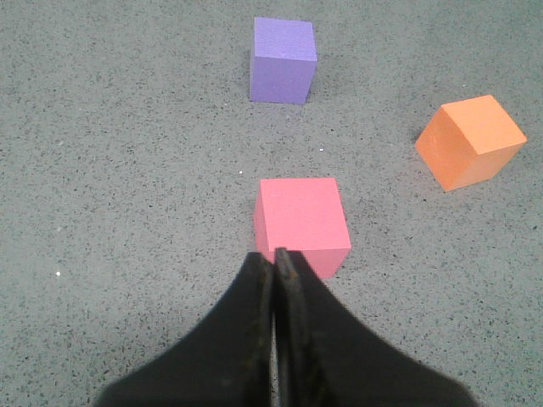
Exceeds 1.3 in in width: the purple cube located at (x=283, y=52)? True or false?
true
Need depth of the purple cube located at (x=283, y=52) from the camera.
40.3 cm
